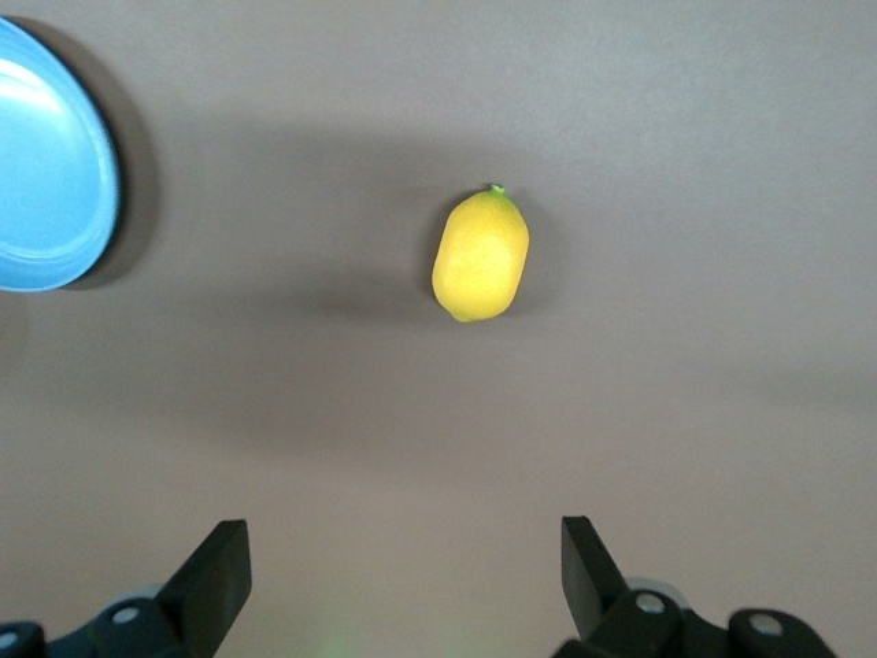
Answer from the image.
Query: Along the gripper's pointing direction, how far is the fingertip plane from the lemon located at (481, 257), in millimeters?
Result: 176
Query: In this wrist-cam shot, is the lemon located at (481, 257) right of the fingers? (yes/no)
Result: yes
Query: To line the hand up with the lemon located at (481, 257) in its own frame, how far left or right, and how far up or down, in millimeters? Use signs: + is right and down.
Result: [37, -86]
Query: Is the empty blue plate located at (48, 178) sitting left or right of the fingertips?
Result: left
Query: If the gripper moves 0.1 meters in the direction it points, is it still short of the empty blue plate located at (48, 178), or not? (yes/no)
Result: yes
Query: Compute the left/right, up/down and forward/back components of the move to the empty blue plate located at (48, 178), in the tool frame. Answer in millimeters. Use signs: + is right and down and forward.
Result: [-285, -147, 256]
